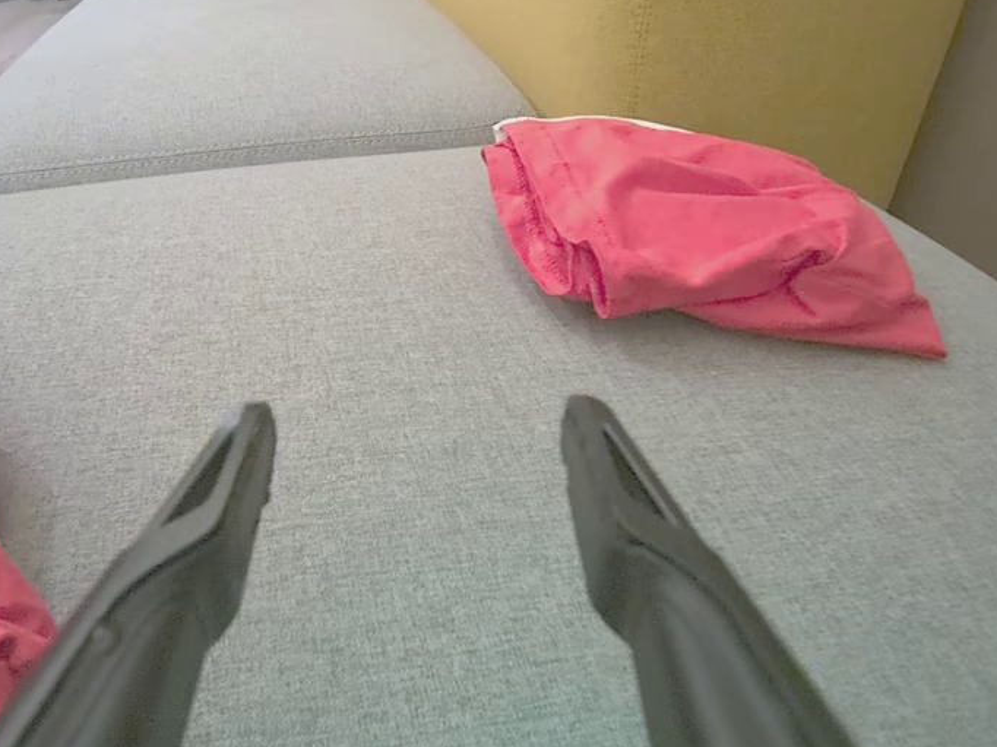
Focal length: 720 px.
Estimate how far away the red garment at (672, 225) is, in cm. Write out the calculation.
Physical span ≈ 15.7 cm
Endpoints: (495, 204), (900, 253)
Apparent span = √((900 - 495)² + (253 - 204)²) = 408 px
Depth = focal length · physical span / apparent span = 720 · 15.7 / 408 = 27.7 cm
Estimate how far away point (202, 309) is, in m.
0.287
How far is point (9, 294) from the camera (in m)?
0.299
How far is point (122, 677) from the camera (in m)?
0.067
